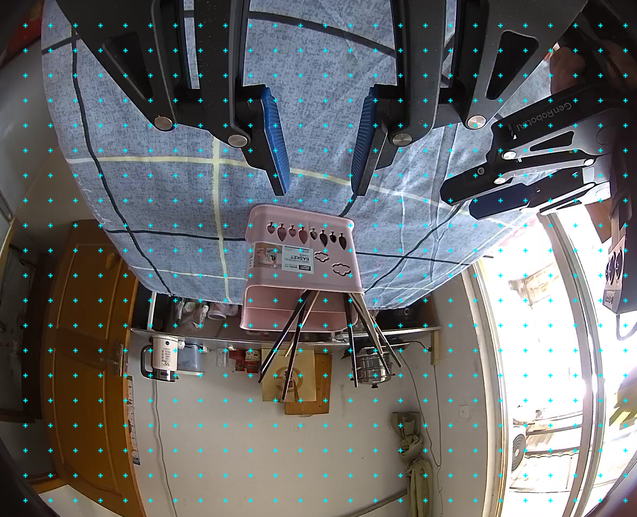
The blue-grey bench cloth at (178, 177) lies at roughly 9.6 inches from the camera.
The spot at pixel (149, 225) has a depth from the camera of 12.4 inches.
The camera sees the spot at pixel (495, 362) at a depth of 42.7 inches.
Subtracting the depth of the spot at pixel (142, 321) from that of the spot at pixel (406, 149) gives -32.6 inches.
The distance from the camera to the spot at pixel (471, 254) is 18.5 inches.
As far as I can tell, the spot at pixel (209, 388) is 53.4 inches from the camera.
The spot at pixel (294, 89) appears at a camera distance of 6.9 inches.
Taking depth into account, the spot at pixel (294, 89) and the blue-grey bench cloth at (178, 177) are 6.5 inches apart.
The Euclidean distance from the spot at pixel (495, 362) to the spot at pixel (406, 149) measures 56.9 inches.
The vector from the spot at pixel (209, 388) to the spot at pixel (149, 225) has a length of 56.8 inches.
